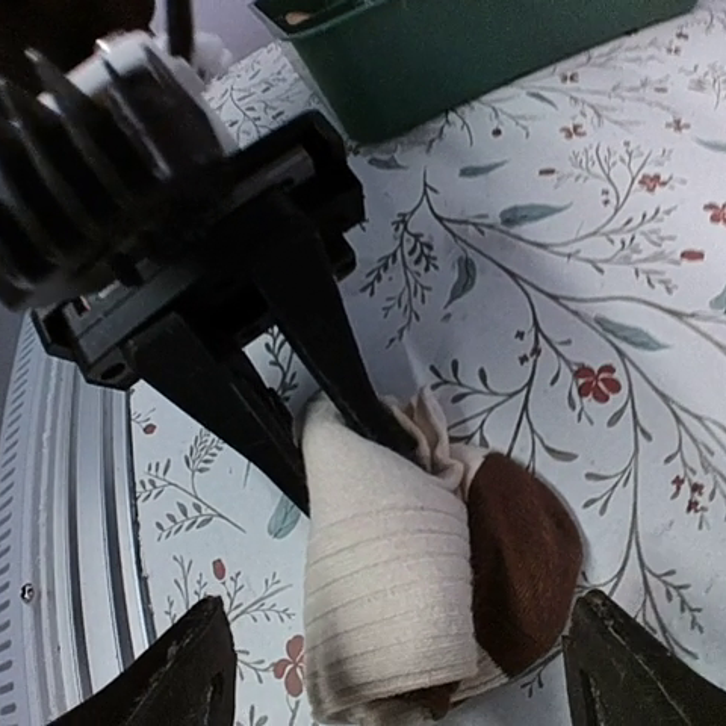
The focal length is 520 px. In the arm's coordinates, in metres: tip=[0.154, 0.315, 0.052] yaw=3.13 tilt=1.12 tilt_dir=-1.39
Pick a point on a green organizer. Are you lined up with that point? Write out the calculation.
Green organizer: at (389, 64)
Spot straight below the gripper: (401, 622)
Gap right in the image ≈ 0.001 m
Gap up in the image ≈ 0.258 m
Image right, in the arm's axes = (cos(yaw), sin(yaw)) = (cos(3.13), sin(3.13)) = (-1.000, 0.012)
Image up, in the arm's axes = (-sin(yaw), cos(yaw)) = (-0.012, -1.000)
Move = gap right × image right + gap up × image up = 0.001 × (-1.000, 0.012) + 0.258 × (-0.012, -1.000) = (-0.004, -0.258) m
Target = tip + move = (0.154, 0.315) + (-0.004, -0.258) = (0.150, 0.057) m
Distance to move = √((-0.004)² + (-0.258)²) = 0.258 m
Lined up (within 0.02 m)? 0.258 ≥ 0.02, so no
